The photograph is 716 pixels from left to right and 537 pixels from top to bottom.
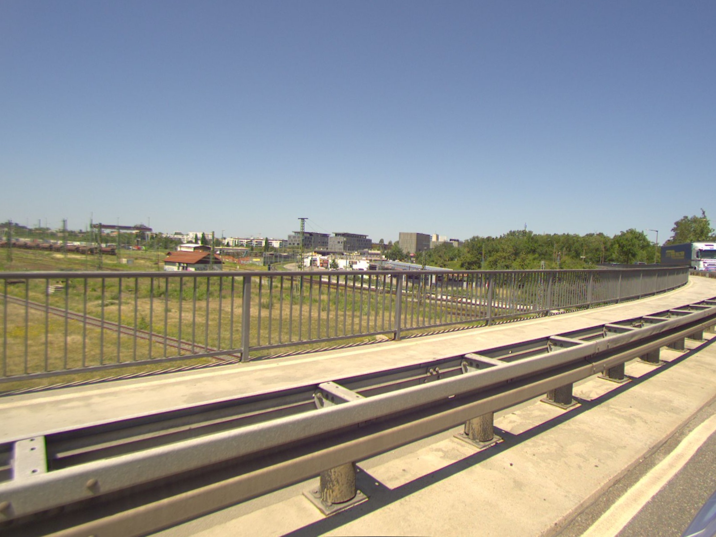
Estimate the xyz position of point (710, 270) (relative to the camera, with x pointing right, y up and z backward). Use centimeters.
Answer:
(3385, -14, -4107)

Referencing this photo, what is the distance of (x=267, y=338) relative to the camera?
45.2 meters

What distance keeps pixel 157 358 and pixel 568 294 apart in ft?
112

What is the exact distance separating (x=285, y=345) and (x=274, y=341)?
184 cm

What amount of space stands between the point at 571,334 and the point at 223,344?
3953 cm

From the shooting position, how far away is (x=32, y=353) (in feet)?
122

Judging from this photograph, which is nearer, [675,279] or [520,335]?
[520,335]

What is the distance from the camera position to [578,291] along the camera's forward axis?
1049 centimetres

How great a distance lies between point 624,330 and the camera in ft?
16.2

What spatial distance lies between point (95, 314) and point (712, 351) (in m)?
63.6

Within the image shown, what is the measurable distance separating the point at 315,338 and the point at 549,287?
3847 cm

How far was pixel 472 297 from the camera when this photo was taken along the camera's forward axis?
7.61 metres

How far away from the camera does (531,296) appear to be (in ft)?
29.3

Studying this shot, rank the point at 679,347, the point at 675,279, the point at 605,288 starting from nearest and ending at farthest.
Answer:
the point at 679,347 → the point at 605,288 → the point at 675,279

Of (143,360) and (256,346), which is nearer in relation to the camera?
(143,360)

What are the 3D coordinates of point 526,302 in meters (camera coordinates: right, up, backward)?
(3.41, -0.66, -8.82)

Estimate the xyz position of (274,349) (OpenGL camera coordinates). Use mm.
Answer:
(-7555, -7072, -40931)

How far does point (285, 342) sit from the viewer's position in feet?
144

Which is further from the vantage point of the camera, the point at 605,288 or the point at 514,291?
the point at 605,288

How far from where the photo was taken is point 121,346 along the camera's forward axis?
39.8 m

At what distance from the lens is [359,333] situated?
50138mm

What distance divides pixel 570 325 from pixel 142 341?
4266 cm

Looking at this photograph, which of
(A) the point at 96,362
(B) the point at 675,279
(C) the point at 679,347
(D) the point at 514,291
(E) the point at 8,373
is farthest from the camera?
(A) the point at 96,362
